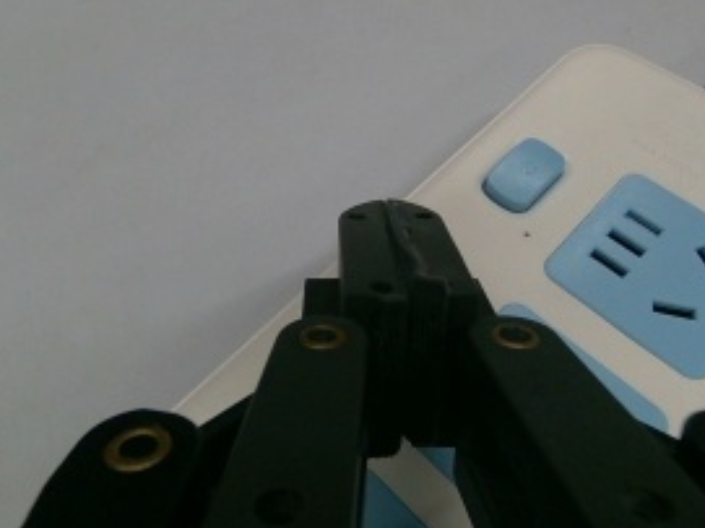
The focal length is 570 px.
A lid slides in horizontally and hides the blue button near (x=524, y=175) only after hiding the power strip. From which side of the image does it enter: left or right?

right

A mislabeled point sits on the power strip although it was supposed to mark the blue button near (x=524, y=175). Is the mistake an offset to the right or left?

right

